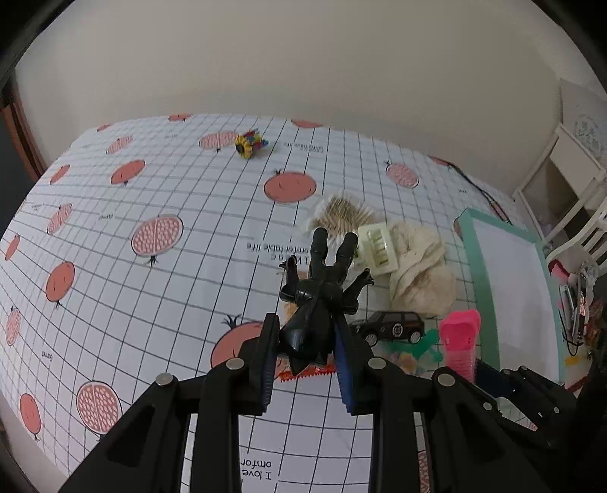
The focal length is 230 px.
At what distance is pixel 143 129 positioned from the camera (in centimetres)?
37.1

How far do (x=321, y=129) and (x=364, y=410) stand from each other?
0.451 m

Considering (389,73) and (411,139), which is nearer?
(389,73)

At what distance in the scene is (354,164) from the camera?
0.348m

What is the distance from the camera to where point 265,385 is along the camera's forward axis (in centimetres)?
7.5

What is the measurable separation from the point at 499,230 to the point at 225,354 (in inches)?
17.89

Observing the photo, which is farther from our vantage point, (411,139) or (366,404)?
(411,139)

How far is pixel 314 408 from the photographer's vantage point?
16.9 centimetres

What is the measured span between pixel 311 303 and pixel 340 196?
16.9 centimetres

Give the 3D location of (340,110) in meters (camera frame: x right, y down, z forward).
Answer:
(0.086, -0.338, 0.442)

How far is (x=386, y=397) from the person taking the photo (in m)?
0.061

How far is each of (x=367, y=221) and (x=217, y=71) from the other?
48.9 cm

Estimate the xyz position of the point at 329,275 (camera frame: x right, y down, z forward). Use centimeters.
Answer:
(1.5, 0.8, 13.5)

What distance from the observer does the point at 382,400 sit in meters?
0.060

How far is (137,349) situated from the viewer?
172 millimetres

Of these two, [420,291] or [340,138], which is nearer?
[420,291]

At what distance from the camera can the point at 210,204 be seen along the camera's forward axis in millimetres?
271

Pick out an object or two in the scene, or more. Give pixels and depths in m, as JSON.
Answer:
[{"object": "tabletop", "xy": [151, 181], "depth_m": 0.284}]
